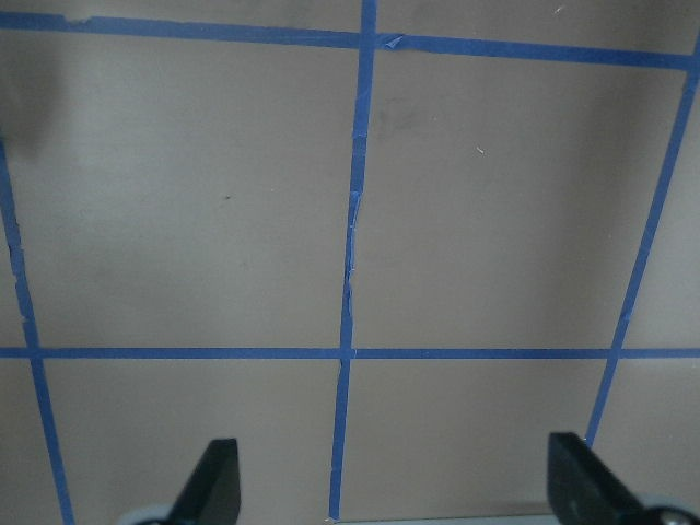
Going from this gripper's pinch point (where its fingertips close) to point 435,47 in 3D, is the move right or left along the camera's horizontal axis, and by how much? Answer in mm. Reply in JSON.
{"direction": "right", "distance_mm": 44}

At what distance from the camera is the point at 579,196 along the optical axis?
38.5 cm

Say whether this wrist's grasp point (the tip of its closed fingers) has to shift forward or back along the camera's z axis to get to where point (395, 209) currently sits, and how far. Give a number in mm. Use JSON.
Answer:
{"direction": "forward", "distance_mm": 216}

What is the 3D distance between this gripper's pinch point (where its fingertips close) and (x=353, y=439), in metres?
0.309

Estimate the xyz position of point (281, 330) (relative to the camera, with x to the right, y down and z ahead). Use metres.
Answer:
(-0.056, 0.053, 0.406)

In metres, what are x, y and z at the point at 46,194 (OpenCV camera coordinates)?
(-0.210, -0.049, 0.349)

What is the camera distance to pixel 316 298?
0.398 meters

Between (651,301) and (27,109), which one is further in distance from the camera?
(651,301)

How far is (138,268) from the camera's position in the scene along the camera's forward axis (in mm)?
376

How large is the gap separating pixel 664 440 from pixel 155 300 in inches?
19.07

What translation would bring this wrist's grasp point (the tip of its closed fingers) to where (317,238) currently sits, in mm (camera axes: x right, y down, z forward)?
(-37, -77, 219)

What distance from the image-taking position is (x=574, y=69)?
1.146 ft

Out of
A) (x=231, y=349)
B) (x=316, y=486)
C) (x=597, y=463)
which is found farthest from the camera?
(x=316, y=486)

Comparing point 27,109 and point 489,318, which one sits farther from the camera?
point 489,318

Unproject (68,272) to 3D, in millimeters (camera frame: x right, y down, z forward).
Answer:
(-208, 6, 372)

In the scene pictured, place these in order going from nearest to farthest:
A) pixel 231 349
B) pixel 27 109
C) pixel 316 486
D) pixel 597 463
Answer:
pixel 597 463, pixel 27 109, pixel 231 349, pixel 316 486

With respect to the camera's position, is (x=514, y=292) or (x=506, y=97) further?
(x=514, y=292)

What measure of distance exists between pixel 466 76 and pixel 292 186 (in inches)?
5.57

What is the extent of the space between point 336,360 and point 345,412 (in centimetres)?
5.4

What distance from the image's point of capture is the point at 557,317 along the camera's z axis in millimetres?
425

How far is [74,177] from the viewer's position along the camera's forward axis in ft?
1.137

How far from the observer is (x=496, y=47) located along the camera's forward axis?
0.339 meters

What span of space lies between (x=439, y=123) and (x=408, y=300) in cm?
13.8

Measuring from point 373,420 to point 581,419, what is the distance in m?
0.194

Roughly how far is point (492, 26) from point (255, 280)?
24.3 centimetres

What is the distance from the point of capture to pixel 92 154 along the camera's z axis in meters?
0.342

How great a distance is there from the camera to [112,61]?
1.056ft
